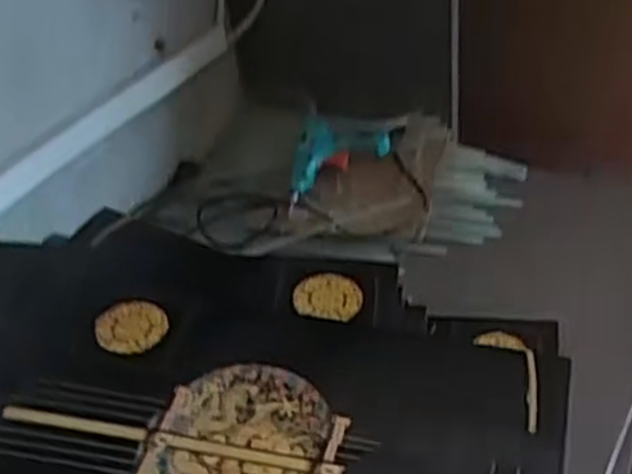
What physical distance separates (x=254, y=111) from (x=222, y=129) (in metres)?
0.05

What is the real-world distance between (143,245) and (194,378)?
0.519ft

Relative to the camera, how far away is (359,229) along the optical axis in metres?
1.01

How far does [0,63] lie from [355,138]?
39.5cm

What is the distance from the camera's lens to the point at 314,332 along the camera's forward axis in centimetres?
69.2

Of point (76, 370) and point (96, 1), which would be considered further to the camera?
point (96, 1)

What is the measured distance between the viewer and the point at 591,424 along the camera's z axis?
112.4cm

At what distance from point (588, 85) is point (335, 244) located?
0.48m

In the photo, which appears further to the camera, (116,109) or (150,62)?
(150,62)

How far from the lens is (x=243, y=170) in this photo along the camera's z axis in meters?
1.10

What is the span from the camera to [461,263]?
0.99m

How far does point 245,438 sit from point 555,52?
0.79 metres

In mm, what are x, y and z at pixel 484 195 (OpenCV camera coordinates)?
(193, -47, 1042)

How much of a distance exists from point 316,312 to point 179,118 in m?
0.42

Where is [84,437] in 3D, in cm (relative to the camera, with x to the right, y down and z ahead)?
(-15.9, 13.7, 62.3)

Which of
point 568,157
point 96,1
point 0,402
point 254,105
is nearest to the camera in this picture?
point 0,402

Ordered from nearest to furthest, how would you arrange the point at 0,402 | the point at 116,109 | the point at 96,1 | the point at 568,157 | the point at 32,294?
the point at 0,402 → the point at 32,294 → the point at 116,109 → the point at 96,1 → the point at 568,157

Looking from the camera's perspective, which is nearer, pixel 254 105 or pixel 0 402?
pixel 0 402

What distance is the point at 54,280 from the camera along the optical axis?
760 mm

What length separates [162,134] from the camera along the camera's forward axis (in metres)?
1.04

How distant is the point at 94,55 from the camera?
3.354 feet

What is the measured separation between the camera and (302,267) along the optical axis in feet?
2.46

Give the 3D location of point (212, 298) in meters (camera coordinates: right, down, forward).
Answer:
(-0.083, 0.050, 0.735)
